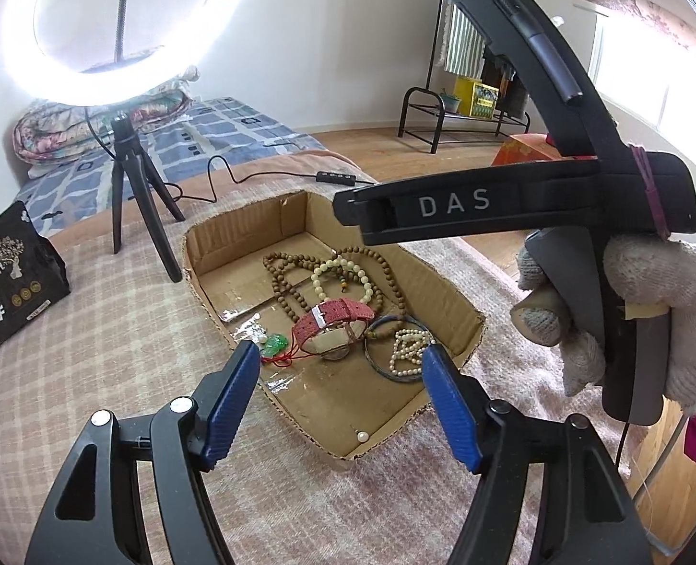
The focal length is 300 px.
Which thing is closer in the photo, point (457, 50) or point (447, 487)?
point (447, 487)

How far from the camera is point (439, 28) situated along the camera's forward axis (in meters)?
1.238

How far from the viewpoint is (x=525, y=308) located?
11.8cm

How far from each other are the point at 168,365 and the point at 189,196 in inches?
11.82

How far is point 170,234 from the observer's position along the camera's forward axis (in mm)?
364

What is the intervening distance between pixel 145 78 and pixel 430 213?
0.307 metres

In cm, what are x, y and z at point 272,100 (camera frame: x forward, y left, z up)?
(144.0, 43.0, 105.2)

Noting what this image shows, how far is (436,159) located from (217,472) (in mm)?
1778

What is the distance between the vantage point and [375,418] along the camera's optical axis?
219mm

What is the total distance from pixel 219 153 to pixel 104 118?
454 mm

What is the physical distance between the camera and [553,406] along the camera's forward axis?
227mm

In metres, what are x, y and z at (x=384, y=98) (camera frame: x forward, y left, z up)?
(1.820, -0.276, 1.316)

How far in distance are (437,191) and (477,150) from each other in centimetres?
227.9

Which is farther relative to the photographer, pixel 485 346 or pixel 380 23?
pixel 380 23

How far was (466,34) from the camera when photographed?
129.1 centimetres

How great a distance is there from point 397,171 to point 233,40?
1136 millimetres

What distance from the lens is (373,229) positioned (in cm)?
9.1

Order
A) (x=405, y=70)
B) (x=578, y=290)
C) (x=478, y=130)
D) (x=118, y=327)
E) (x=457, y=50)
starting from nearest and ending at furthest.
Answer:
(x=578, y=290)
(x=118, y=327)
(x=457, y=50)
(x=405, y=70)
(x=478, y=130)

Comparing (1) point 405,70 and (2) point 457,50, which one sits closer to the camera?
(2) point 457,50

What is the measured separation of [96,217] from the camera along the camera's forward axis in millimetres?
375

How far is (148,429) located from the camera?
62 millimetres

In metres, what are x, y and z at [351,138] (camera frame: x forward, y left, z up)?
(1.720, -0.030, 0.912)

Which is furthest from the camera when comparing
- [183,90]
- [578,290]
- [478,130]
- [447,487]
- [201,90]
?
[478,130]
